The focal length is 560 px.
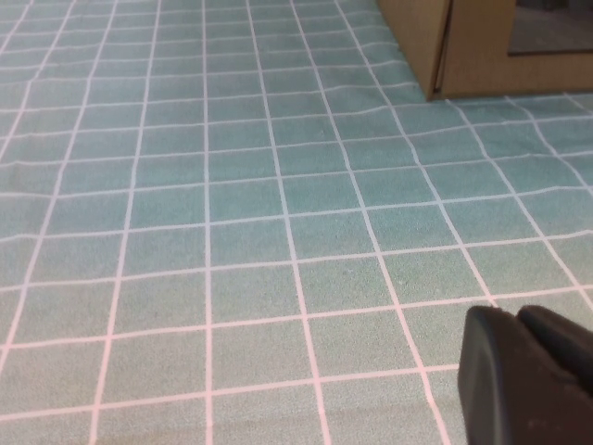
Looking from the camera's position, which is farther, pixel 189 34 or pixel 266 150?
pixel 189 34

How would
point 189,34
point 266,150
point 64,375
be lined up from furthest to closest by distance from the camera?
point 189,34, point 266,150, point 64,375

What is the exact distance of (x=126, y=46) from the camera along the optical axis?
0.55 metres

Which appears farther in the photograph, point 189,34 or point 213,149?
point 189,34

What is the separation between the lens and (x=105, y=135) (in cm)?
42.7

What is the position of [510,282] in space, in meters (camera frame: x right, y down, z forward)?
(0.110, 0.028, 0.297)

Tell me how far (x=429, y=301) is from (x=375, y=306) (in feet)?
0.09

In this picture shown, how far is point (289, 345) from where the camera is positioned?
0.890ft

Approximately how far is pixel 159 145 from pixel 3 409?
218 mm

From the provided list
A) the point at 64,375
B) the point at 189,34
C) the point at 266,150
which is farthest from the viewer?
the point at 189,34

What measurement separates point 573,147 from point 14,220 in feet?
1.21

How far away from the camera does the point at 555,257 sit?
309mm

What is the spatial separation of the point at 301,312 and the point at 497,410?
0.21m

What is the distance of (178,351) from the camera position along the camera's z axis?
271mm

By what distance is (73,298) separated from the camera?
0.30 metres

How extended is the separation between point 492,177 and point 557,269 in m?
0.09

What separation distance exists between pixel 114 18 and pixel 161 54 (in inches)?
4.80

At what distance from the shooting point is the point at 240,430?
23.9cm

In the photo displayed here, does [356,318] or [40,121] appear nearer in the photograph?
[356,318]

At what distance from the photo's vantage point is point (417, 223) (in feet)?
1.10

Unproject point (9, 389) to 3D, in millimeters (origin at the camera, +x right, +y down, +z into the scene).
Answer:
(-132, 74, 259)

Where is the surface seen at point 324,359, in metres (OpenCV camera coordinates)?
(0.012, 0.062, 0.264)

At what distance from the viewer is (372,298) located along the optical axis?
292mm
